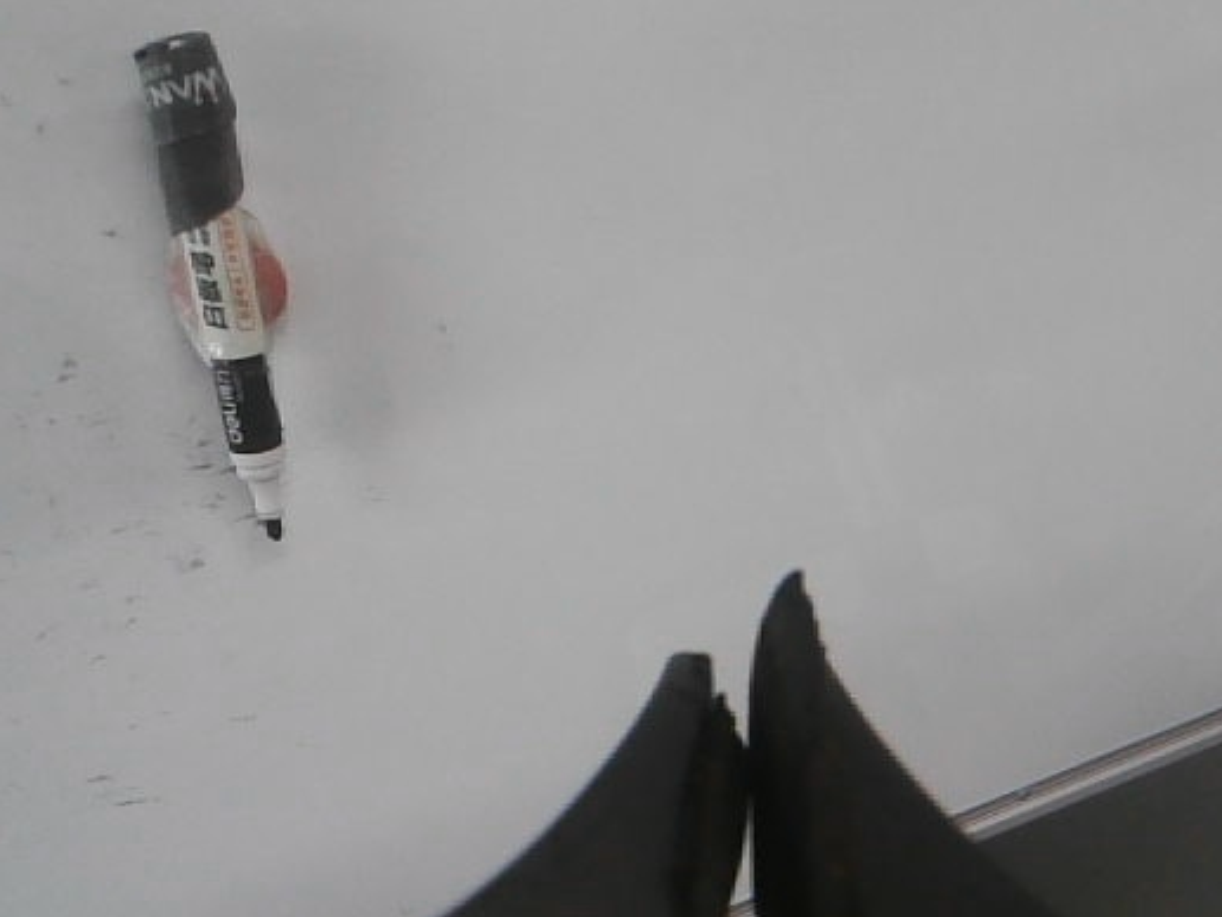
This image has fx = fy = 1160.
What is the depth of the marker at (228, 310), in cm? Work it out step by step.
Physical size ≈ 13.8 cm
Edges: (177, 37), (270, 534)
Size in the image = √((270 - 177)² + (534 - 37)²) = 506 px
Depth = focal length · physical size / size in the image = 1160 · 13.8 / 506 = 31.6 cm
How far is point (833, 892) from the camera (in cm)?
7.8
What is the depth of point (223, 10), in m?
0.312
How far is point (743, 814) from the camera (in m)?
0.120
